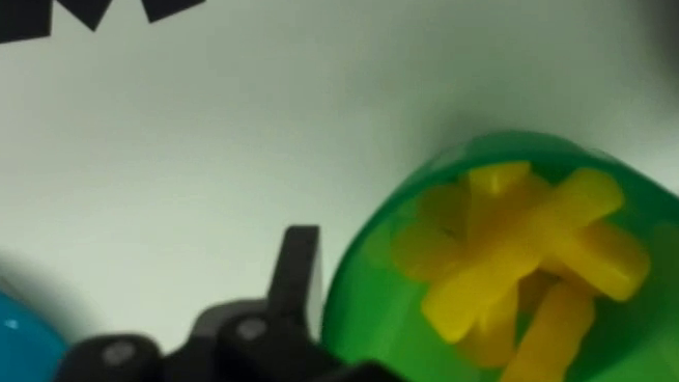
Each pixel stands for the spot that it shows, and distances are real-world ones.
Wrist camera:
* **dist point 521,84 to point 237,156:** 3.2 inches
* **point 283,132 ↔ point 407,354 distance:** 3.1 inches
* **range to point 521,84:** 7.8 inches
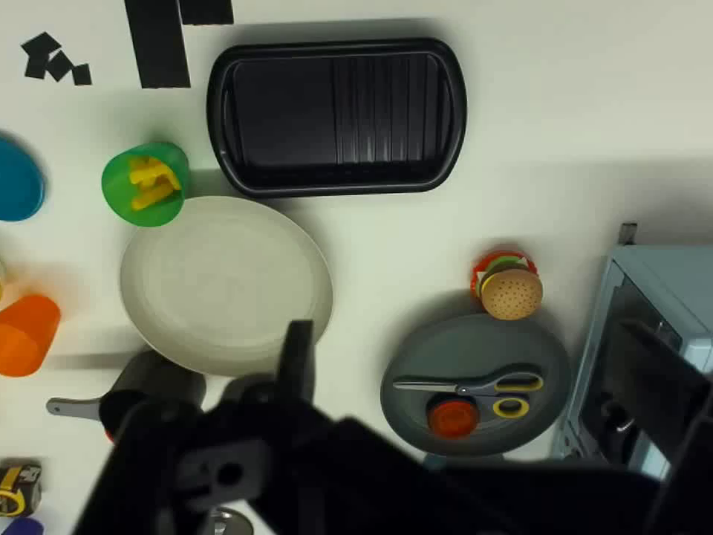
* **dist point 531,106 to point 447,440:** 18.2 inches
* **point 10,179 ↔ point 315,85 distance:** 13.7 inches
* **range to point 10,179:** 23.2 inches
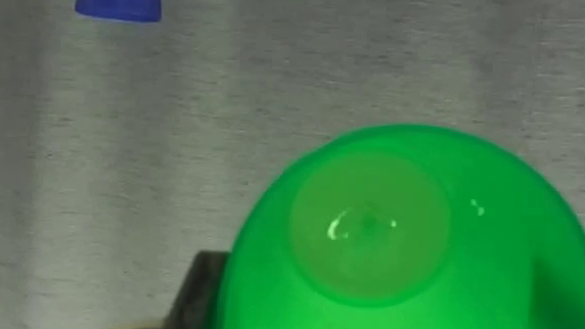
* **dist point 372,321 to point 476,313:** 0.8 inches
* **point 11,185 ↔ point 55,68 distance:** 8.0 inches
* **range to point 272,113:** 40.7 inches
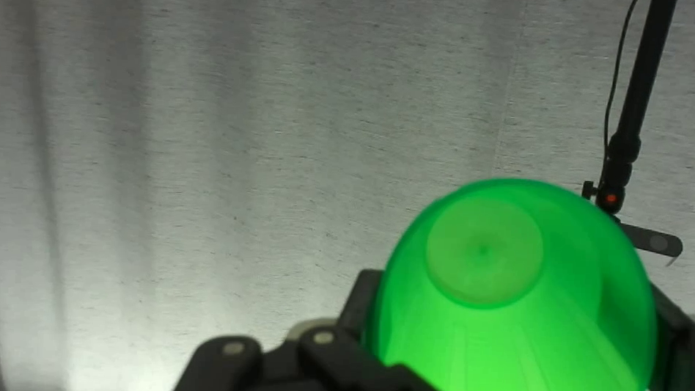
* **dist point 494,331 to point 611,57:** 32.6 inches
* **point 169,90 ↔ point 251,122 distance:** 7.0 inches
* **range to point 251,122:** 41.5 inches
